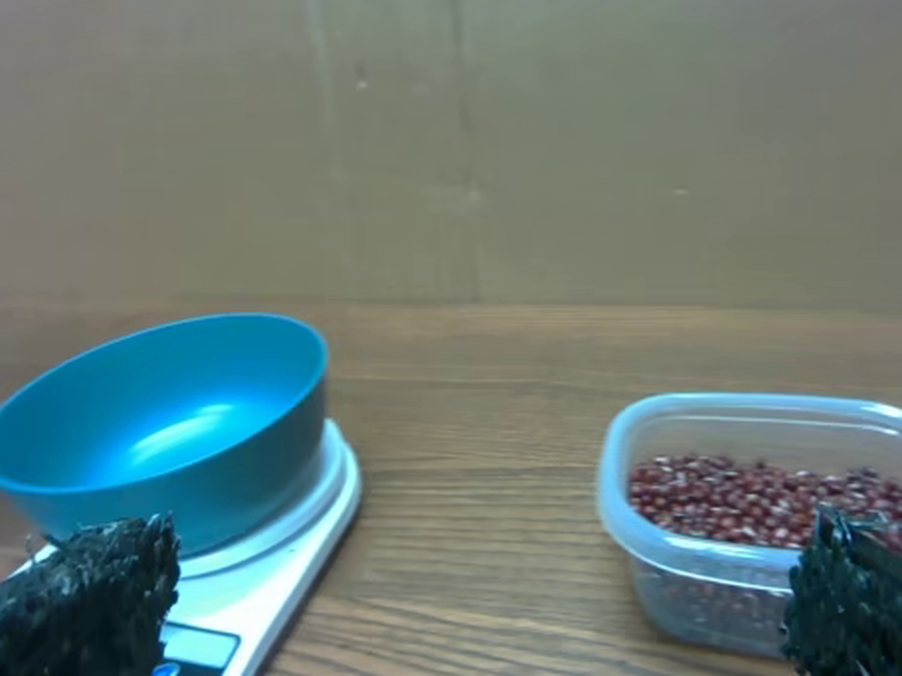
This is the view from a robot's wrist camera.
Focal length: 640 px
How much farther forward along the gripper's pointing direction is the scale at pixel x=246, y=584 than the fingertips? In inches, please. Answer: 6.2in
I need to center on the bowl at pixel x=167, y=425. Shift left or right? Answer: left
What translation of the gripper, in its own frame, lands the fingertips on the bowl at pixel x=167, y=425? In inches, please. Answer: left: 8.1in; down: 6.1in; forward: 10.2in
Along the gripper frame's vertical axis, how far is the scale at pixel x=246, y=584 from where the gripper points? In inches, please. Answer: down: 7.0in
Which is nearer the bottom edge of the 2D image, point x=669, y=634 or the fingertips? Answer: point x=669, y=634
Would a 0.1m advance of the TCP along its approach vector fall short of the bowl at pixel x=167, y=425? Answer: yes
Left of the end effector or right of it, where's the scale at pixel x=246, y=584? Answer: left
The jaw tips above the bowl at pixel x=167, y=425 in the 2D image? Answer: no
